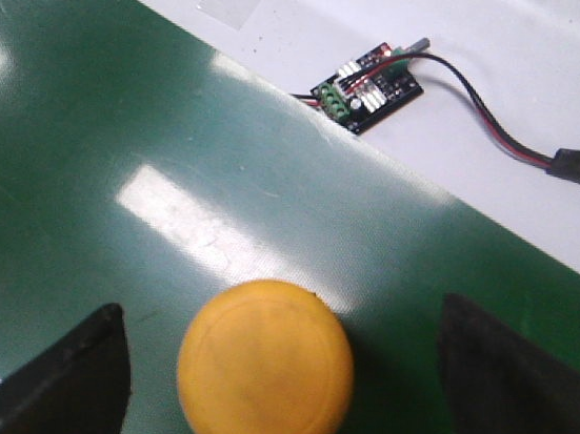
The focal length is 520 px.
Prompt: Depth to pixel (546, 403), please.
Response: 75 millimetres

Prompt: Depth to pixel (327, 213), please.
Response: 191 millimetres

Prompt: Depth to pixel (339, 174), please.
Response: 193 millimetres

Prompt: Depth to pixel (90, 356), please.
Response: 93 millimetres

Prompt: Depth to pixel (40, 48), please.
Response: 218 millimetres

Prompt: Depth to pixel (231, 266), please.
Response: 190 millimetres

